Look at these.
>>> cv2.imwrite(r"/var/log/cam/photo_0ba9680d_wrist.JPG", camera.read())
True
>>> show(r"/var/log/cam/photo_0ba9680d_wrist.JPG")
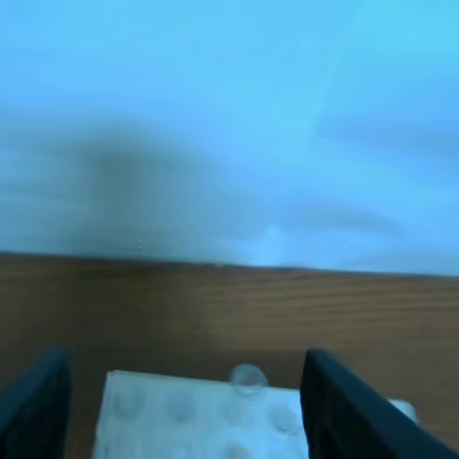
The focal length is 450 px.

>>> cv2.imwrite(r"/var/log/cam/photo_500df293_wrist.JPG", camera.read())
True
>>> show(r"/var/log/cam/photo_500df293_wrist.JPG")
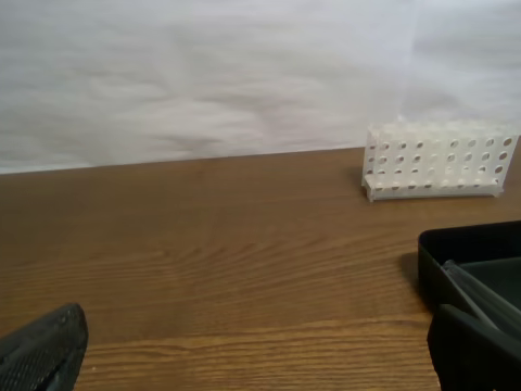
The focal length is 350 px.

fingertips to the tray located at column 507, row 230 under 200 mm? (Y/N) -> N.
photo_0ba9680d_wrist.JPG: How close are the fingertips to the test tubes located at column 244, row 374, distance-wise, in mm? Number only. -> 184
